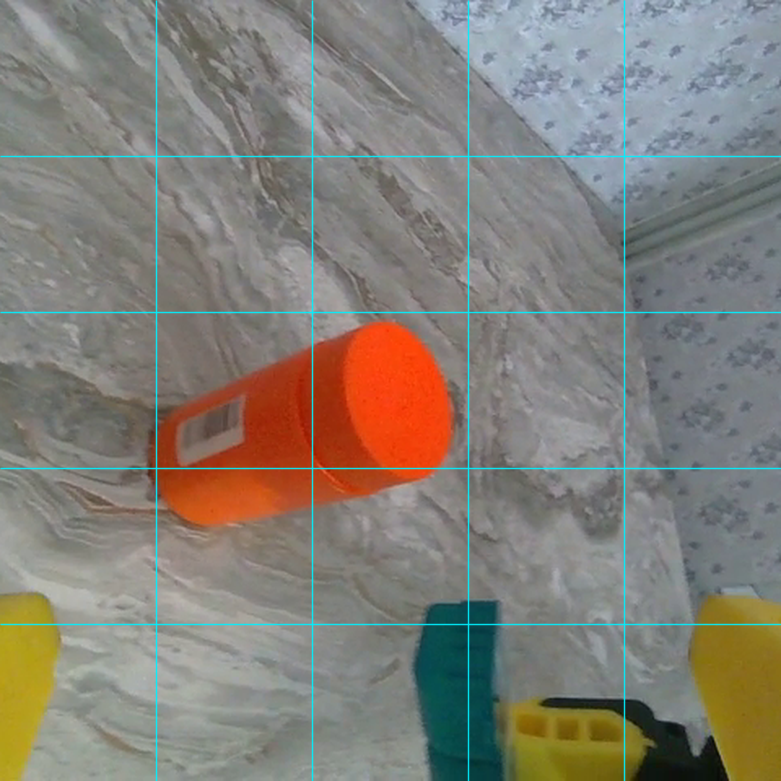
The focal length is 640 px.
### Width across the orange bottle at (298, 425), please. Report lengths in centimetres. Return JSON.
{"estimate_cm": 4.8}

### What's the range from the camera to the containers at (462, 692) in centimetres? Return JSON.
{"estimate_cm": 16.8}

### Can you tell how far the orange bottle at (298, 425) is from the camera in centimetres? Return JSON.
{"estimate_cm": 19.2}

